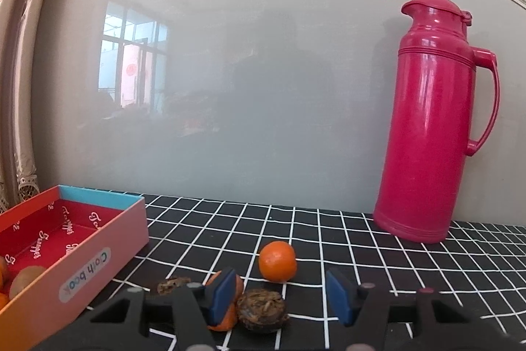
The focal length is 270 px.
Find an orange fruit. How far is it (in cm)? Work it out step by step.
Pixel: (276, 260)
Endpoints: (274, 241), (280, 282)
Span in the image = √((280 − 274)² + (282 − 241)²) = 41 px
Real span ≈ 4.1 cm
Distance = focal length × real span / span in the image = 270 × 4.1 / 41 = 27.0 cm
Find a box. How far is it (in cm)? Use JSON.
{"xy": [100, 234], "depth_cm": 21.0}
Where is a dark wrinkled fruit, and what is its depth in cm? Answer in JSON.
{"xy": [262, 313], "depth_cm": 20.0}
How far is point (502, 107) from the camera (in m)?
0.397
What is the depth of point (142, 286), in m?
0.238
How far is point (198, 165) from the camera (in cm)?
48.8
